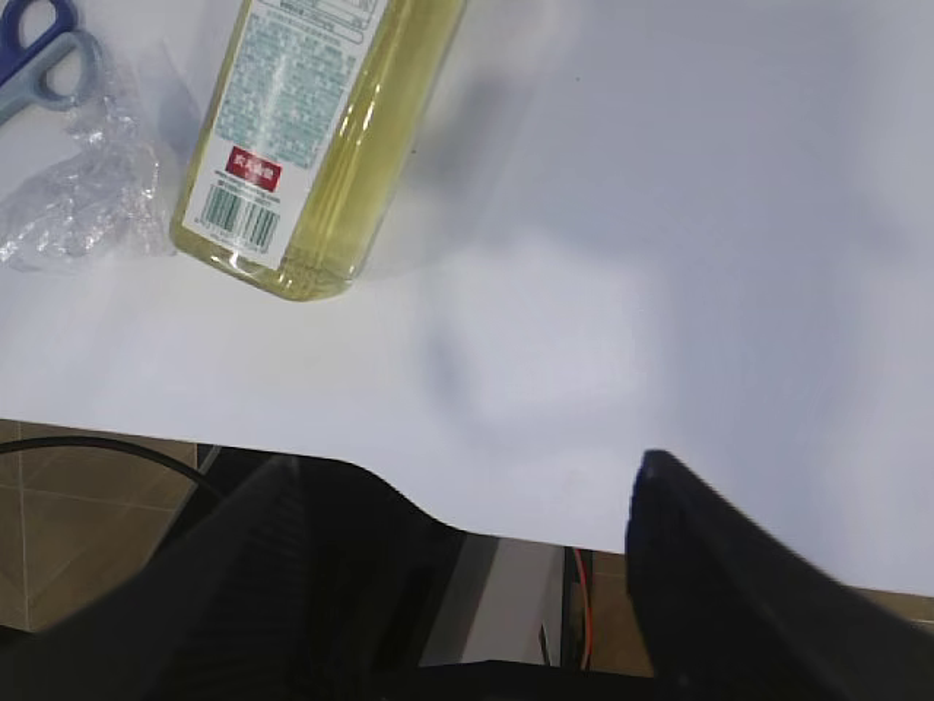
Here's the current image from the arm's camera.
> Going left to right through the image, is the blue scissors the first of the blue scissors and the bottle located at x=326, y=81 you would count?
Yes
> Reading the objects left to right like words in a sentence, does the blue scissors come after or before the bottle located at x=326, y=81?
Before
